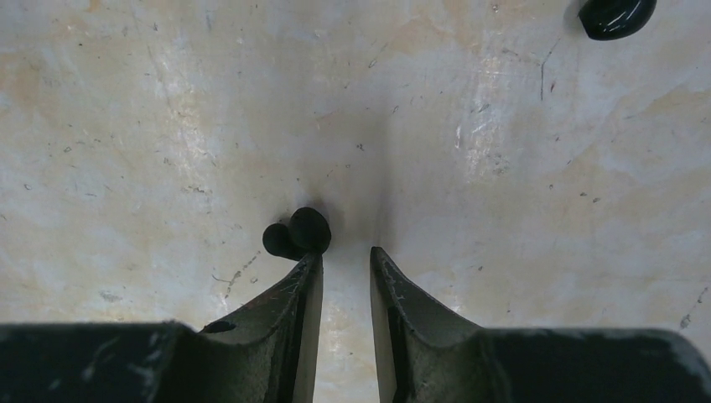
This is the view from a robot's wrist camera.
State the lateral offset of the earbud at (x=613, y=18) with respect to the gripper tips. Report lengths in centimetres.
7.9 centimetres to the right
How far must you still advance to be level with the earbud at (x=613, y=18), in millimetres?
27 millimetres
